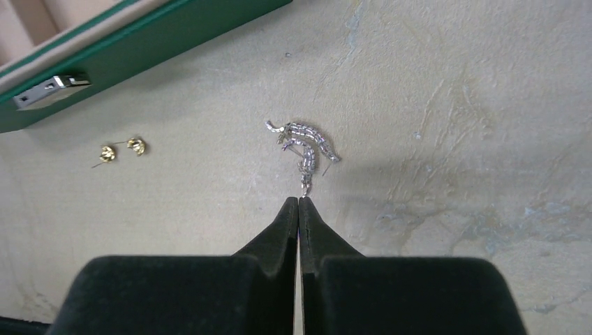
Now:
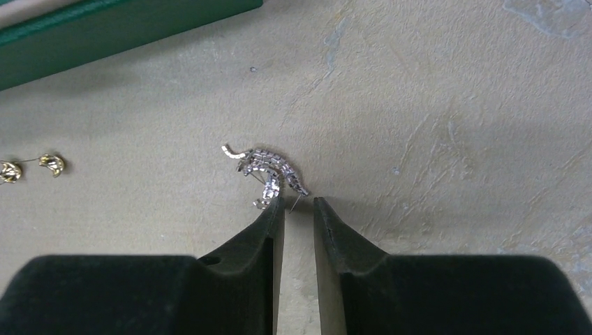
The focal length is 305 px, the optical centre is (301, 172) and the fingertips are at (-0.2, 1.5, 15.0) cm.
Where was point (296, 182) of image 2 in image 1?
[328, 150]
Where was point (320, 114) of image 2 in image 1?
[345, 88]
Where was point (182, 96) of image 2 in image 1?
[232, 82]
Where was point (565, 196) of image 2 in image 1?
[591, 151]
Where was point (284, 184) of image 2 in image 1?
[318, 153]
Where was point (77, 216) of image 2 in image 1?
[154, 189]
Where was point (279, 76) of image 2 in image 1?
[309, 58]
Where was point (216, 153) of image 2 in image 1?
[260, 129]
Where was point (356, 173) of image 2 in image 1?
[381, 139]
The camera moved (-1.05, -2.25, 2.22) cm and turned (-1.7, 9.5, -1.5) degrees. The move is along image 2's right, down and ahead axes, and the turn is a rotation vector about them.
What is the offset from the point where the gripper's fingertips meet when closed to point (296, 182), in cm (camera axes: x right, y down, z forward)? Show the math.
Match in image 1: (328, 150)
Lens distortion: small
Corrected for the turn = (328, 150) rotated by (1.7, -9.5, 1.5) degrees = (278, 141)
Shift in y = 141 − 182 = -41 px
Pixels from centre = 141 − 172 = -31 px
Depth = (focal length × move down − pixels from centre × move ahead) / shift = (305 × (-2.25) − (-31) × 2.22) / (-41) = (-686.25 − (-68.82)) / (-41) = -617.43 / (-41) = 15.1 cm
Right of the camera = (x − centre x) × depth / focal length = (296 − 301) × 15.1 / 305 = -0.2 cm
Down from the camera = (y − centre y) × depth / focal length = (182 − 172) × 15.1 / 305 = 0.5 cm
Offset = (right, down, depth) − fingertips = (-0.2, 0.5, 15.1) − (-0.2, 1.5, 15.0) = (0.0, -1.0, 0.1) cm
Would the fingertips close on that exact spot? maybe
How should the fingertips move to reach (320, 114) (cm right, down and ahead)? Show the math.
Match in image 1: (345, 88)
Lens distortion: small
Corrected for the turn = (345, 88) rotated by (1.7, -9.5, 1.5) degrees = (297, 80)
Shift in y = 80 − 114 = -34 px
Pixels from centre = 80 − 172 = -92 px
Depth = (focal length × move down − pixels from centre × move ahead) / shift = (305 × (-2.25) − (-92) × 2.22) / (-34) = (-686.25 − (-204.24)) / (-34) = -482.01 / (-34) = 14.2 cm
Right of the camera = (x − centre x) × depth / focal length = (320 − 301) × 14.2 / 305 = 0.9 cm
Down from the camera = (y − centre y) × depth / focal length = (114 − 172) × 14.2 / 305 = -2.7 cm
Offset = (right, down, depth) − fingertips = (0.9, -2.7, 14.2) − (-0.2, 1.5, 15.0) = (1.1, -4.2, -0.8) cm
Would the fingertips close on that exact spot? no
